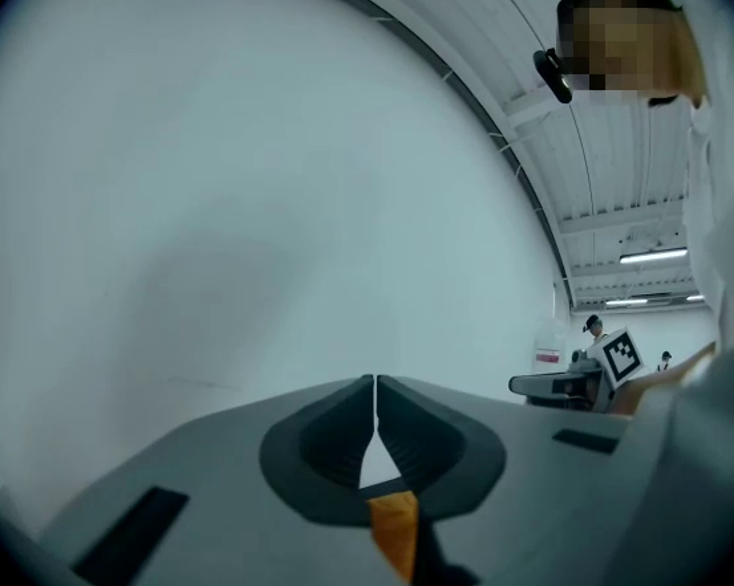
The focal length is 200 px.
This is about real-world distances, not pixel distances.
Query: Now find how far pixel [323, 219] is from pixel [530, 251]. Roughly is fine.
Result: 180 centimetres
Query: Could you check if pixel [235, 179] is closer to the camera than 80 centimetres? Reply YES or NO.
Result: YES
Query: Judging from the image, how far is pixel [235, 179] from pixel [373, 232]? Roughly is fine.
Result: 34 centimetres
